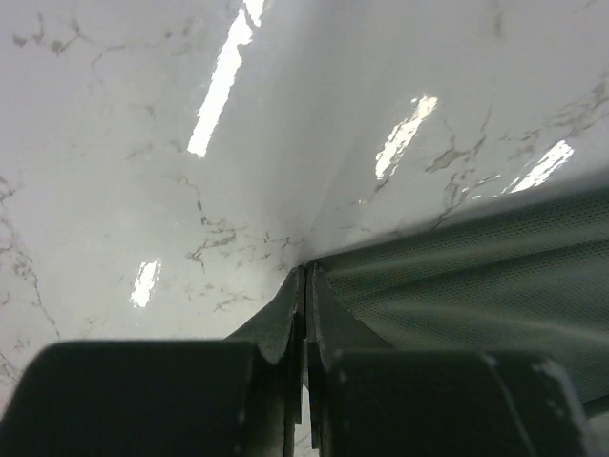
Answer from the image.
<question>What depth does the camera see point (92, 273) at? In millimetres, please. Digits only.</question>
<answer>157</answer>
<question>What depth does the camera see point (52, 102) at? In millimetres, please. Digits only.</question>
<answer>114</answer>
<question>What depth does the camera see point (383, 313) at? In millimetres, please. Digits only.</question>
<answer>160</answer>
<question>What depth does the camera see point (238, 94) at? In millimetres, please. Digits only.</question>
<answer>111</answer>
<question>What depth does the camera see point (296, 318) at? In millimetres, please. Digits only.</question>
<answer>95</answer>
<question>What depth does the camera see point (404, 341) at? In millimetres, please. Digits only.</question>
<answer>169</answer>
